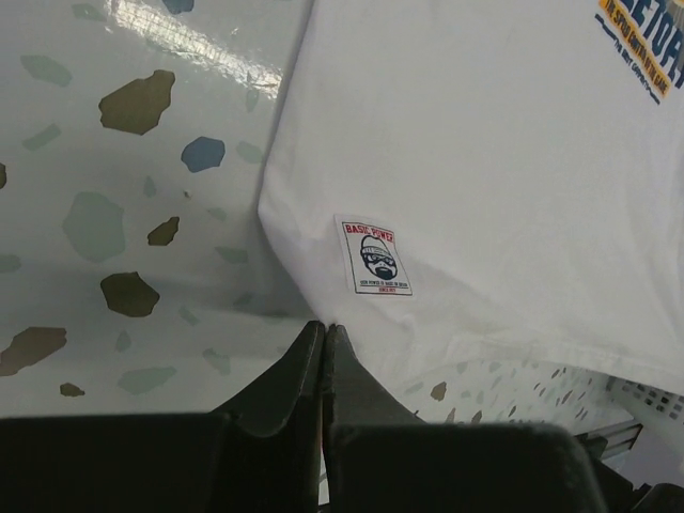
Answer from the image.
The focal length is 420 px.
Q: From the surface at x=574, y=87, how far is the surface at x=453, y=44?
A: 5 inches.
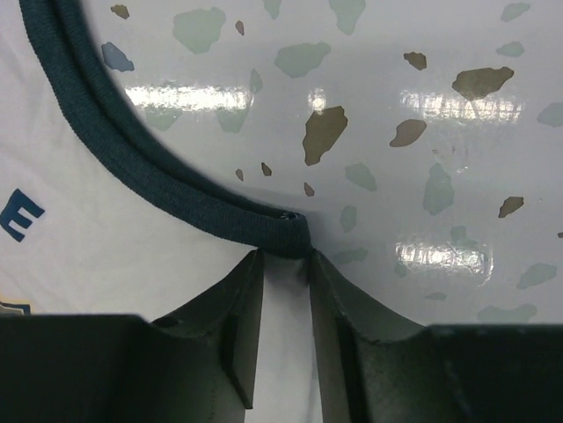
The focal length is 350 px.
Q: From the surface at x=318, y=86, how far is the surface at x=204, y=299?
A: 3 inches.
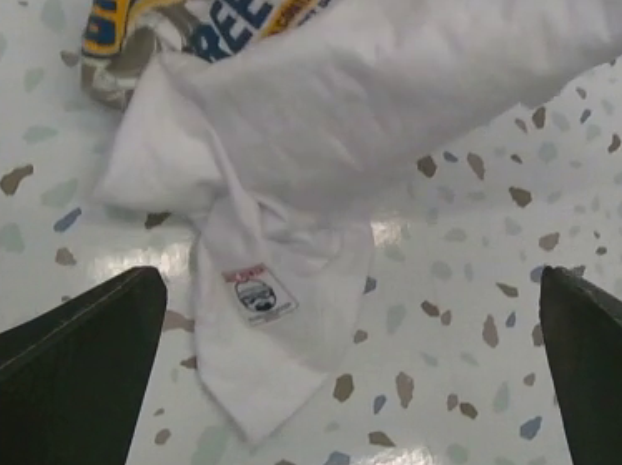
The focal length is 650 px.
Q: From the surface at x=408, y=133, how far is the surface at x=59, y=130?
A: 8 inches.
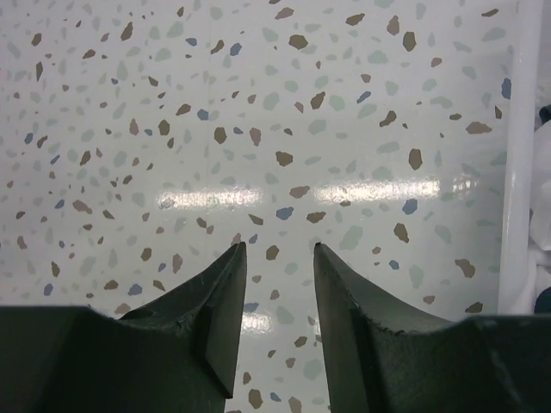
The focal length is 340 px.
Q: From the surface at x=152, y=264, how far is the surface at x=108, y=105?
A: 8 inches.
